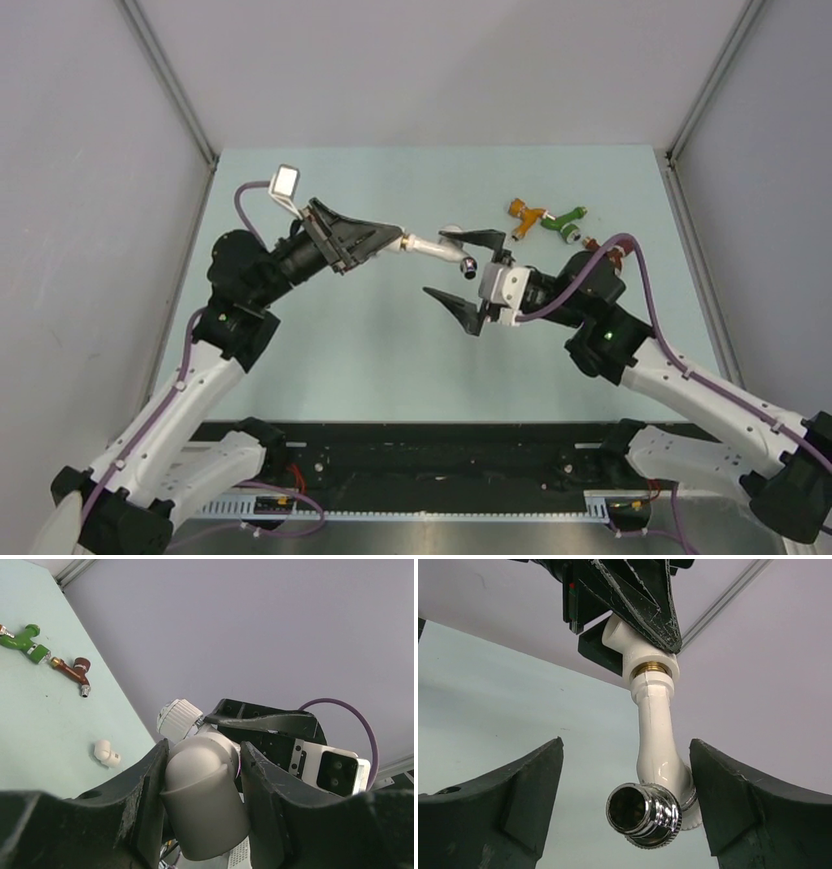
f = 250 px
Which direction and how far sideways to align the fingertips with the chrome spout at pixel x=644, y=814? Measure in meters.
right: 0.007
